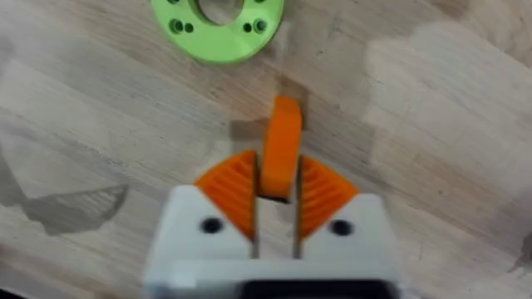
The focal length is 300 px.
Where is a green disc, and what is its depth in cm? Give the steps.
Location: (220, 44)
Opposite edges: (165, 31), (275, 31)
Apparent size = 275 - 165 = 110 px
Physical size: about 7.6 cm
Distance = focal length * physical size / apparent size = 300 * 7.6 / 110 = 20.7 cm
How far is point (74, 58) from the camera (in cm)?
23.8
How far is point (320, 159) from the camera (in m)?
0.263
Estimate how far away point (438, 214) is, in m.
0.280
